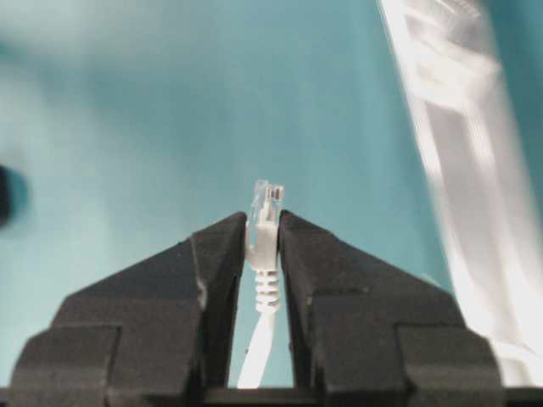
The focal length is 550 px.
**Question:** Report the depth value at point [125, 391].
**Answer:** 6.6cm

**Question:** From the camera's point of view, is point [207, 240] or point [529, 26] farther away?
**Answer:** Point [529, 26]

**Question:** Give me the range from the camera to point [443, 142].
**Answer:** 23.9cm

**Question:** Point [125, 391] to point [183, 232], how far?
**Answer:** 19.1cm

